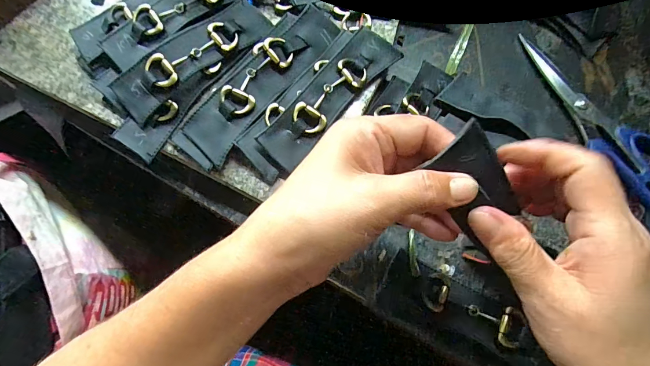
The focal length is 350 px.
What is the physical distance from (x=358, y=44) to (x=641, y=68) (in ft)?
0.838

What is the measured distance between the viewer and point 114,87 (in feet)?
0.868

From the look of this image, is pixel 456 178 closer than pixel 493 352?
Yes

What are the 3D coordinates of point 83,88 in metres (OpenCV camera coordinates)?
(-0.196, -0.076, 0.281)

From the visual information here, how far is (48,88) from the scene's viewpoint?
0.280m

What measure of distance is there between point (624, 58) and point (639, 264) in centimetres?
25.4

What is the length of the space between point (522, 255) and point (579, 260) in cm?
2.5

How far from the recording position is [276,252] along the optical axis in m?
0.158

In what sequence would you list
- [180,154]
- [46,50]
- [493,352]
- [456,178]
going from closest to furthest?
1. [456,178]
2. [493,352]
3. [180,154]
4. [46,50]

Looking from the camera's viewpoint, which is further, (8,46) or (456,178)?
(8,46)

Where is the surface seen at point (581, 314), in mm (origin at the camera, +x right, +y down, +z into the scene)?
(114, 59, 155)

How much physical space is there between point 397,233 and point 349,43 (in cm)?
15.4

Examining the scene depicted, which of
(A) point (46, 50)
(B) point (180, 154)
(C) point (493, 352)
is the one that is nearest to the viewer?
(C) point (493, 352)

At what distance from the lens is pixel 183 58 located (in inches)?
10.41

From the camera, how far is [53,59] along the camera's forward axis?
28.6 centimetres

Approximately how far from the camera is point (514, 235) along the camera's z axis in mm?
168

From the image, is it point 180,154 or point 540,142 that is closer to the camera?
point 540,142

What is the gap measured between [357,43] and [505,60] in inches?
5.56

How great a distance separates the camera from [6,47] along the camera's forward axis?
288mm

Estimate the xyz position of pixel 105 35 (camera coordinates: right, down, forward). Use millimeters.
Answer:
(-172, -116, 272)

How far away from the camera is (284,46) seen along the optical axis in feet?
0.909

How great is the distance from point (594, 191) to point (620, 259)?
3.1 centimetres

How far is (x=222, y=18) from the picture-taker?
28.1cm
